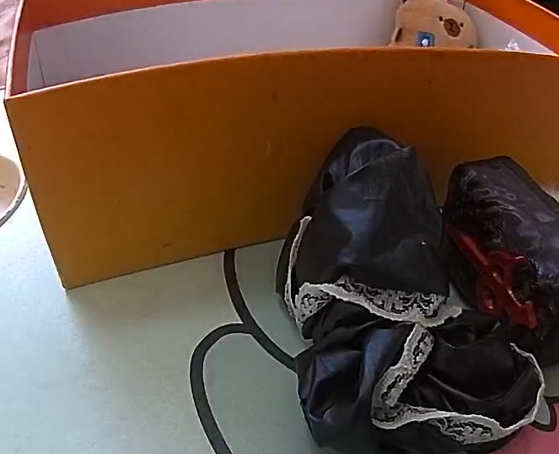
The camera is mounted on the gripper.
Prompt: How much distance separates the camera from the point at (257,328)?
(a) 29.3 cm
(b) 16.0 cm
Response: (b) 16.0 cm

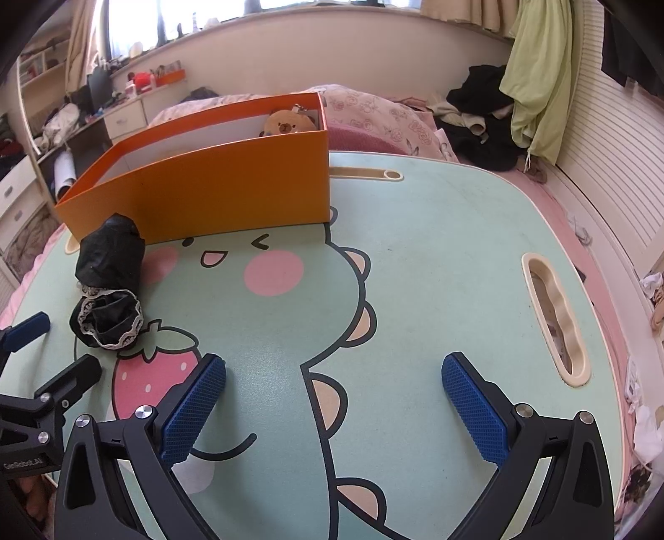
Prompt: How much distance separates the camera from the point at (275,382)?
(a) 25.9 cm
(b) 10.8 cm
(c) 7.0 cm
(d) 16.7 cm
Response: (b) 10.8 cm

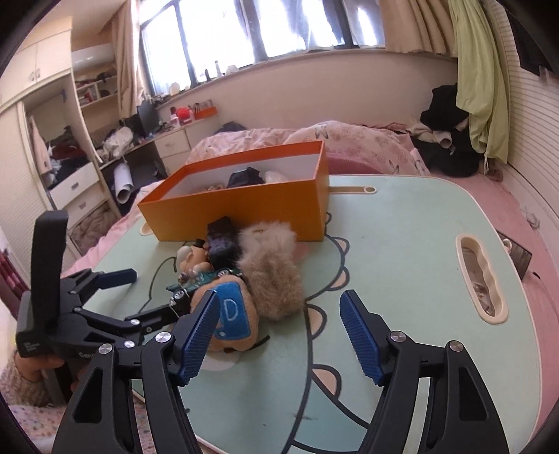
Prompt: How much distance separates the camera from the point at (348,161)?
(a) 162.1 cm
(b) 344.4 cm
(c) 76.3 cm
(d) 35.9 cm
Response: (d) 35.9 cm

